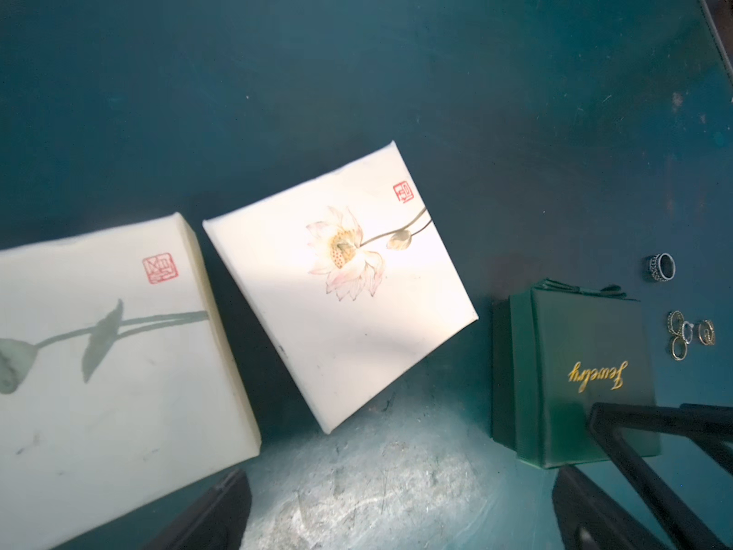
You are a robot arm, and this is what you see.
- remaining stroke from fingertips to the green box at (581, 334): 7.6 centimeters
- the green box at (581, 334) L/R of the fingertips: Right
